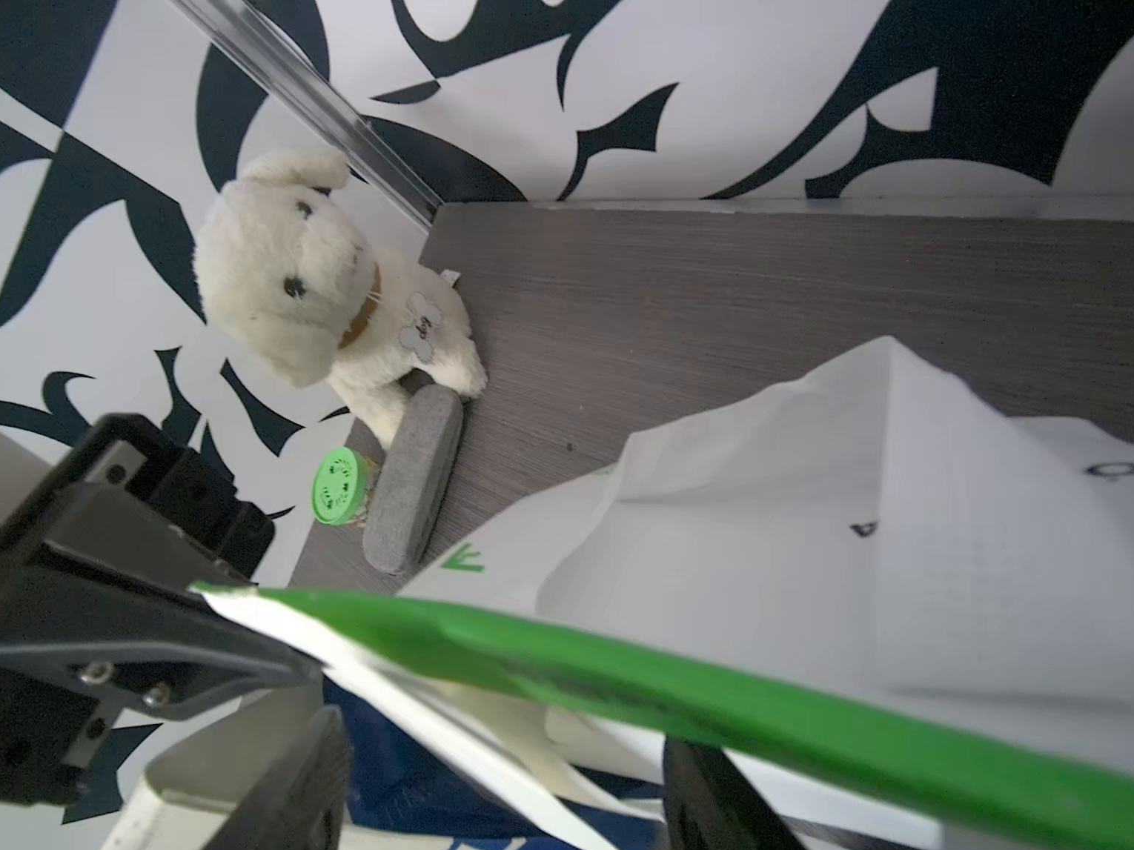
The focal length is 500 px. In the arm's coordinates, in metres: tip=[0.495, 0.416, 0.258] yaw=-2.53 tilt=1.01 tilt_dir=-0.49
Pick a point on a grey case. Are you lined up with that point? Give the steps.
Grey case: at (410, 476)
Where the gripper would land if lowered straight down: (771, 695)
Offset right in the image ≈ -0.244 m
Offset up in the image ≈ 0.150 m
Image right, in the arm's axes = (cos(yaw), sin(yaw)) = (cos(-2.53), sin(-2.53)) = (-0.819, -0.574)
Image up, in the arm's axes = (-sin(yaw), cos(yaw)) = (0.574, -0.819)
Move = offset right × image right + offset up × image up = -0.244 × (-0.819, -0.574) + 0.150 × (0.574, -0.819) = (0.286, 0.017) m
Target = tip + move = (0.495, 0.416) + (0.286, 0.017) = (0.781, 0.433) m
Distance to move = √(0.286² + 0.017²) = 0.287 m
Lined up (within 0.02 m)? 0.287 ≥ 0.02, so no
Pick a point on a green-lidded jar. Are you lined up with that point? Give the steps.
Green-lidded jar: at (339, 484)
Where the gripper would land if lowered straight down: (771, 695)
Offset right in the image ≈ -0.323 m
Offset up in the image ≈ 0.156 m
Image right, in the arm's axes = (cos(yaw), sin(yaw)) = (cos(-2.53), sin(-2.53)) = (-0.819, -0.574)
Image up, in the arm's axes = (-sin(yaw), cos(yaw)) = (0.574, -0.819)
Move = offset right × image right + offset up × image up = -0.323 × (-0.819, -0.574) + 0.156 × (0.574, -0.819) = (0.354, 0.058) m
Target = tip + move = (0.495, 0.416) + (0.354, 0.058) = (0.849, 0.474) m
Distance to move = √(0.354² + 0.058²) = 0.359 m
Lined up (within 0.02 m)? 0.359 ≥ 0.02, so no
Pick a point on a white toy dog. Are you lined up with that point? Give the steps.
White toy dog: at (308, 284)
Where the gripper would land if lowered straight down: (771, 695)
Offset right in the image ≈ -0.205 m
Offset up in the image ≈ 0.228 m
Image right, in the arm's axes = (cos(yaw), sin(yaw)) = (cos(-2.53), sin(-2.53)) = (-0.819, -0.574)
Image up, in the arm's axes = (-sin(yaw), cos(yaw)) = (0.574, -0.819)
Move = offset right × image right + offset up × image up = -0.205 × (-0.819, -0.574) + 0.228 × (0.574, -0.819) = (0.299, -0.069) m
Target = tip + move = (0.495, 0.416) + (0.299, -0.069) = (0.794, 0.347) m
Distance to move = √(0.299² + (-0.069)²) = 0.307 m
Lined up (within 0.02 m)? 0.307 ≥ 0.02, so no
